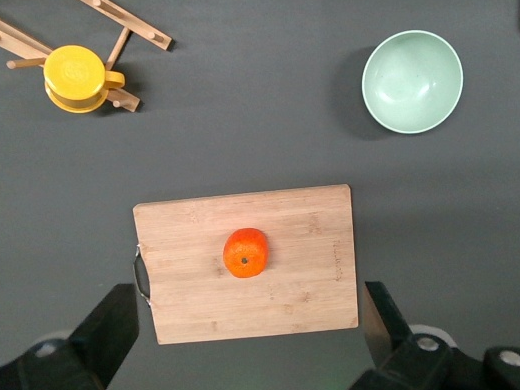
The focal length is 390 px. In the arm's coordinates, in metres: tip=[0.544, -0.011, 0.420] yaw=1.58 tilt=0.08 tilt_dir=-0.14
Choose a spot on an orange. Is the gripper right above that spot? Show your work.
Orange: pixel (245, 254)
Spot straight below the gripper: (272, 155)
Error right in the image ≈ -0.039 m
Error up in the image ≈ -0.129 m
Image right, in the arm's axes = (cos(yaw), sin(yaw)) = (cos(1.58), sin(1.58)) = (-0.009, 1.000)
Image up, in the arm's axes = (-sin(yaw), cos(yaw)) = (-1.000, -0.009)
Move = error right × image right + error up × image up = -0.039 × (-0.009, 1.000) + (-0.129) × (-1.000, -0.009) = (0.129, -0.038) m
New position = tip + move = (0.544, -0.011) + (0.129, -0.038) = (0.673, -0.049) m
Distance to move = √(0.129² + (-0.038)²) = 0.134 m
Lined up (within 0.02 m)? 0.134 ≥ 0.02, so no
